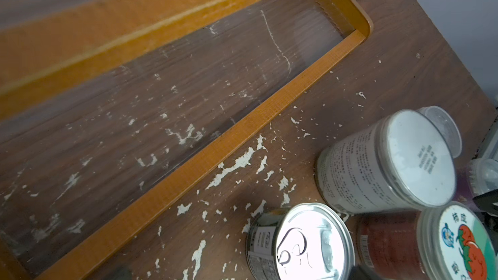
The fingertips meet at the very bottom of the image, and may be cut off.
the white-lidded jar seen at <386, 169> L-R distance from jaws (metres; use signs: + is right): 0.127
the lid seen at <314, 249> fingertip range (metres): 0.111
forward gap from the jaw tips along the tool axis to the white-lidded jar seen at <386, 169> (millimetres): 103
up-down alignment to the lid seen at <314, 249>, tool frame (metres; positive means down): 0.063
